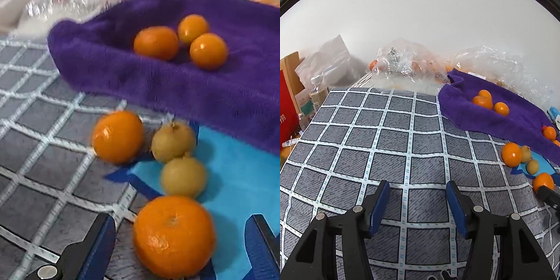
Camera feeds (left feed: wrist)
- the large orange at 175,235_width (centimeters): 3.7
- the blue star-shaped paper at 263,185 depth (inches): 6.3
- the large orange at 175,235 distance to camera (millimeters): 111
